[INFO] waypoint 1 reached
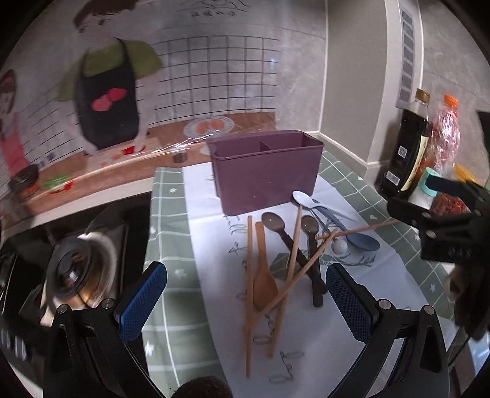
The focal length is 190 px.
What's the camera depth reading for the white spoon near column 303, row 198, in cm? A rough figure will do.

31cm

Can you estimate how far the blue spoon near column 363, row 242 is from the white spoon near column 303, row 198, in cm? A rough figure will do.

13cm

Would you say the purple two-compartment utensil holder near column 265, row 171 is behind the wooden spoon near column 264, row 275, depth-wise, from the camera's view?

Yes

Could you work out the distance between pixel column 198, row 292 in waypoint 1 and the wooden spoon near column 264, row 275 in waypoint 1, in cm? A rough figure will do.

9cm

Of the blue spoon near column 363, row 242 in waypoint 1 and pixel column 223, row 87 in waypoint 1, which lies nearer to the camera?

The blue spoon near column 363, row 242 in waypoint 1

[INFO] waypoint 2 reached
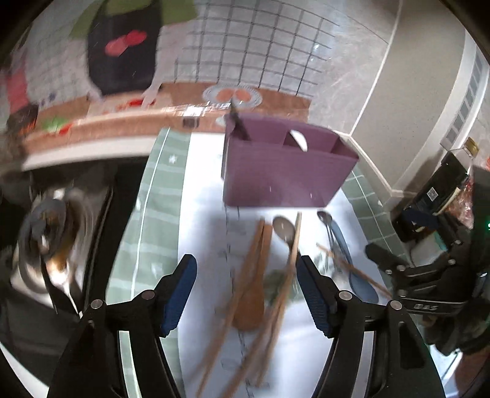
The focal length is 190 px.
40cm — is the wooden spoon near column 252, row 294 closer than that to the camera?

Yes

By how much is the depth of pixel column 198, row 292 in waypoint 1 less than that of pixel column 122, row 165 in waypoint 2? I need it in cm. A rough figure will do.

7cm

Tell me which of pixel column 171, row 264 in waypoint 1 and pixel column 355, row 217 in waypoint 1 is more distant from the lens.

Pixel column 355, row 217 in waypoint 1

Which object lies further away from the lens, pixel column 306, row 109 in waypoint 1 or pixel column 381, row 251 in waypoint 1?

Pixel column 306, row 109 in waypoint 1

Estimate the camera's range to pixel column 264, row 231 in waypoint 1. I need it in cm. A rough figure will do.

29cm

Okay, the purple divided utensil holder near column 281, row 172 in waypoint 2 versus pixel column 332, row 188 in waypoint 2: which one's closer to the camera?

The purple divided utensil holder near column 281, row 172 in waypoint 2

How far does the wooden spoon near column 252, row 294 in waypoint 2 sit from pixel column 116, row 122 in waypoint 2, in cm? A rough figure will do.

41cm

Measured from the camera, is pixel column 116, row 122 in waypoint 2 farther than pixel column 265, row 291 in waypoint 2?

Yes

